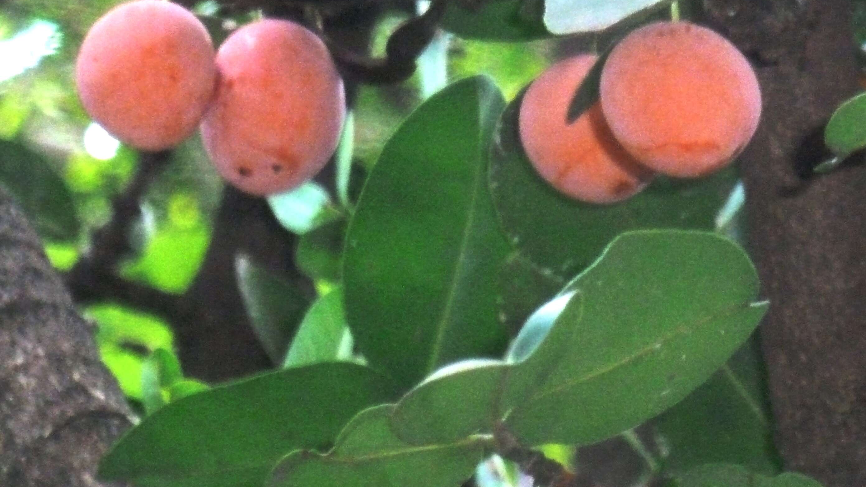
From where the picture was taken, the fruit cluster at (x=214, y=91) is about 17 in away.
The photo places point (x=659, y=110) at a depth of 14 in.
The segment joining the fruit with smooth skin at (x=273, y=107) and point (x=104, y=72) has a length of 1 in.
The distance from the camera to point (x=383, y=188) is 15 in.
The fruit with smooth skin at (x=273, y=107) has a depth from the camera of 16 in.
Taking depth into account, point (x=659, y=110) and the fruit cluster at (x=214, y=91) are 4 in apart.
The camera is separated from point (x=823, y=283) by 16 in.
